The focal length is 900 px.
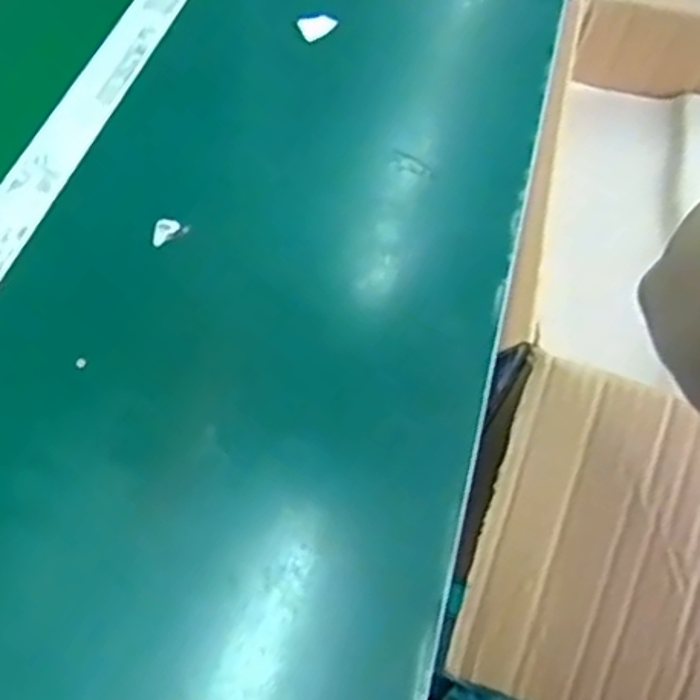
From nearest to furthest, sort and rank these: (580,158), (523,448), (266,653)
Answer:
(266,653) < (523,448) < (580,158)

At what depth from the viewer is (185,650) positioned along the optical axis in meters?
0.424

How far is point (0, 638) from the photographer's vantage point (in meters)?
0.408

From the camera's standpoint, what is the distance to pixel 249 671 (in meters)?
0.428

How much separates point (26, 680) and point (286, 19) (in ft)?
1.750

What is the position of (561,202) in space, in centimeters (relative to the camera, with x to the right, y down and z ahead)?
(20.5, -14.9, 94.3)

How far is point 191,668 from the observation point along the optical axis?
1.380 feet

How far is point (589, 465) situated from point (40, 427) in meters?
0.315

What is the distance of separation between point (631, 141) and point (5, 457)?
0.677 metres

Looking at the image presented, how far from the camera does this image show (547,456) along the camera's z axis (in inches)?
21.98

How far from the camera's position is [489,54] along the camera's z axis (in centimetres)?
73.0

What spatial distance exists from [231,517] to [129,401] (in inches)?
3.47

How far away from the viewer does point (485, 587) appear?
0.566 meters

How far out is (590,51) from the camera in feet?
2.805

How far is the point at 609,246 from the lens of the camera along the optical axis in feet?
3.154

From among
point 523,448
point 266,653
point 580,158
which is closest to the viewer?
point 266,653

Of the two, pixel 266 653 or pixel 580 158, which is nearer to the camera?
pixel 266 653

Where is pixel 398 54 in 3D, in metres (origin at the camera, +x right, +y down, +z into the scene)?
(0.036, -0.232, 0.707)

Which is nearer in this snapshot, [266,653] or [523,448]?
[266,653]

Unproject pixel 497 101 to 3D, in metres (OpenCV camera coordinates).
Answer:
(0.109, -0.190, 0.706)

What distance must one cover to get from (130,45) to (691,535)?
1.704ft
